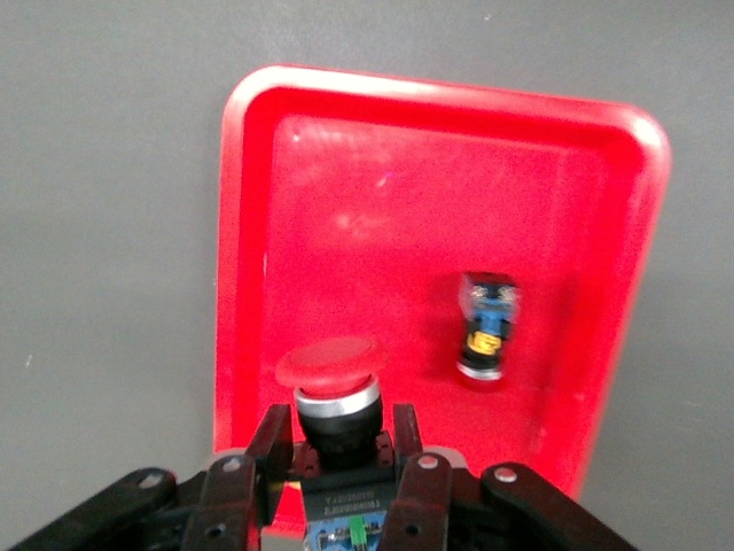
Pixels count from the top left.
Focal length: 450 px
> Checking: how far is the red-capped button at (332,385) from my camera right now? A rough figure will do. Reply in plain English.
Estimated at 0.14 meters.
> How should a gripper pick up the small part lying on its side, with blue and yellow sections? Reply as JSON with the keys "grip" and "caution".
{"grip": "close gently on both sides of the body", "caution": "avoid squeezing or bending the end away from the silver ring"}
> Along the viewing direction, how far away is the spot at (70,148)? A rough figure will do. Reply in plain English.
0.30 meters from the camera.
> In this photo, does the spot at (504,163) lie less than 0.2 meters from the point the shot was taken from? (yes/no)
No
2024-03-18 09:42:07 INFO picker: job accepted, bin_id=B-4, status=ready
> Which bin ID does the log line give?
The log line gives the bin ID as B-4.
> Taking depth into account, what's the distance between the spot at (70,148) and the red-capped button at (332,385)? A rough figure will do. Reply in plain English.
roughly 0.28 meters
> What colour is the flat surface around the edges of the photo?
Grey
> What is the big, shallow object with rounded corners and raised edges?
A tray
